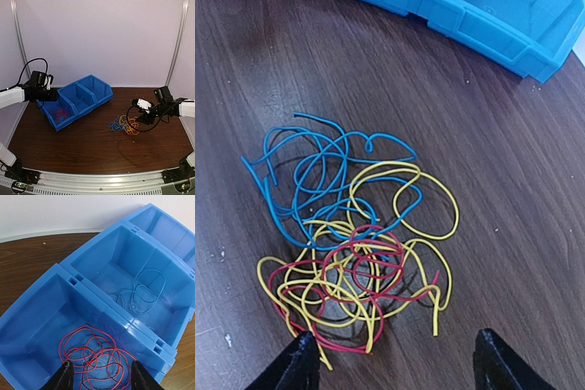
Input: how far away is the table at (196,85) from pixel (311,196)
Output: 15.2 cm
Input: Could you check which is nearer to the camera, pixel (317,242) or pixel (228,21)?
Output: pixel (317,242)
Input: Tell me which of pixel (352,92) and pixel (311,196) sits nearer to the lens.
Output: pixel (311,196)
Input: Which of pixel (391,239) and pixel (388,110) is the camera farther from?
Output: pixel (388,110)
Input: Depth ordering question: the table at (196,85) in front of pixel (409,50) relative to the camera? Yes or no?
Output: yes
